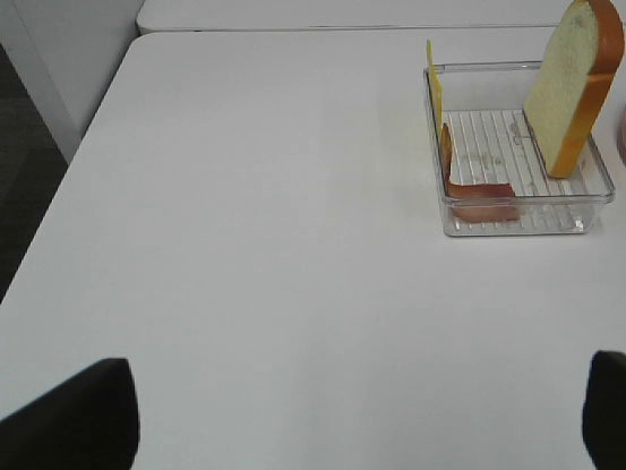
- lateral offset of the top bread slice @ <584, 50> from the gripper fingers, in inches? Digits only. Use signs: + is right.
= +7.2
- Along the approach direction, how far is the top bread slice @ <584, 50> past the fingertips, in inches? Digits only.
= 14.6
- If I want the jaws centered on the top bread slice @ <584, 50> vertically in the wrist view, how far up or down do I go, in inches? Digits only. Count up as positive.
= +2.3
